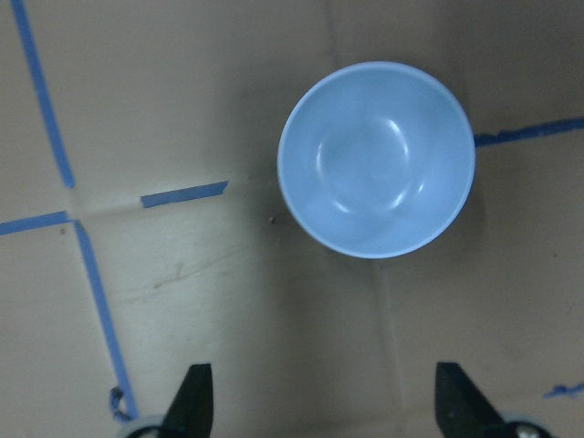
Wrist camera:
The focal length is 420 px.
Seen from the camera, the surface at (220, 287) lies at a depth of 365 millimeters.
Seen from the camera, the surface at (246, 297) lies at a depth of 367 millimeters.
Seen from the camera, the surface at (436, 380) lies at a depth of 148 millimeters.
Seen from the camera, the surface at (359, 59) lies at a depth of 337 millimeters.
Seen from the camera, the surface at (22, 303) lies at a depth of 365 millimeters.
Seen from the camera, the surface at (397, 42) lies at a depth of 335 millimeters.
